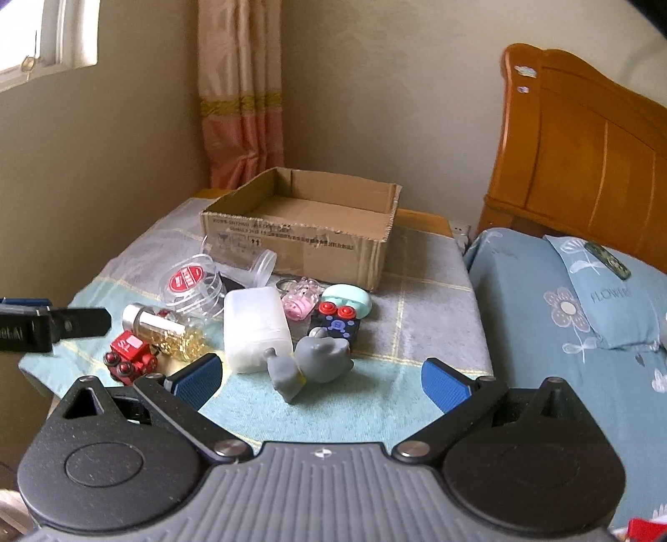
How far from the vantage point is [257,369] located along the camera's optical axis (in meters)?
0.289

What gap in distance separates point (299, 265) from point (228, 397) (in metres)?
0.194

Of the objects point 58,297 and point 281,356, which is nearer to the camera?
point 281,356

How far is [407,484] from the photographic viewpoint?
46 millimetres

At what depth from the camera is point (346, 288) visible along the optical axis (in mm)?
373

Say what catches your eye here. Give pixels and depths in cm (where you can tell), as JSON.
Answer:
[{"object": "mint case", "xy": [348, 300], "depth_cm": 35.6}, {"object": "white plastic bottle", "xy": [254, 329], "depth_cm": 28.3}, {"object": "pink keychain", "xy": [300, 298], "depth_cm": 34.9}, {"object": "blue pillow", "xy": [600, 300]}, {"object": "red toy train", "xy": [129, 359], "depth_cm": 25.6}, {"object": "red label", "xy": [192, 284], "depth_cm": 32.3}]

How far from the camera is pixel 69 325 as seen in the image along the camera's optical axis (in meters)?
0.132

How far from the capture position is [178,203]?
2.777 feet

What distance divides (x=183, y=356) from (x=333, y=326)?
0.158 m

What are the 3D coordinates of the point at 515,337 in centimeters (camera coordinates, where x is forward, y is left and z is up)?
(49.1, -35.7, -9.4)

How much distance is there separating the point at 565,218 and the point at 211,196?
99.8 cm

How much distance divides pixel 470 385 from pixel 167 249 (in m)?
0.479

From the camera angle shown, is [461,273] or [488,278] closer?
[461,273]

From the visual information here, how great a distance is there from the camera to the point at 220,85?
0.683 metres

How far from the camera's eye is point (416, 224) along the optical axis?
1.886 ft

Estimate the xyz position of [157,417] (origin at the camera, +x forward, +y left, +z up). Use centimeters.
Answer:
(6.9, 4.4, -3.5)

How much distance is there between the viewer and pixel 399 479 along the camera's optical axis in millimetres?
48

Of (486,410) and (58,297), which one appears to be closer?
(486,410)
